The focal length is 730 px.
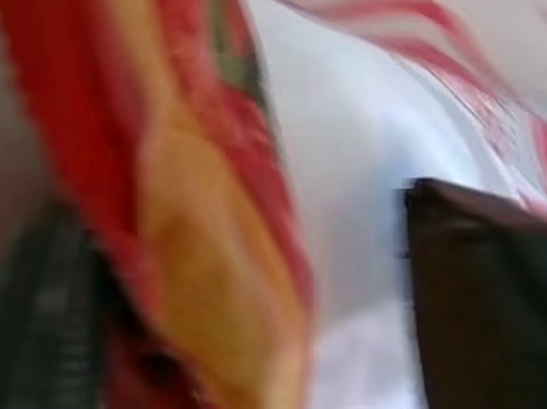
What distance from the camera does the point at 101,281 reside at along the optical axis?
0.233ft

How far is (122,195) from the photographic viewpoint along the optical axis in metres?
0.068

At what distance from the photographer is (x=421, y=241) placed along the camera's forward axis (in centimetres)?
9.3

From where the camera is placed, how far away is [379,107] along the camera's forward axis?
5.10 inches

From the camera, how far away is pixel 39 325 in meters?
0.062

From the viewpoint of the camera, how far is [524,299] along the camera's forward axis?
73mm

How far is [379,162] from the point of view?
122mm

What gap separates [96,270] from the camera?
2.79 inches

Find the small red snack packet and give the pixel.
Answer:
(162, 197)
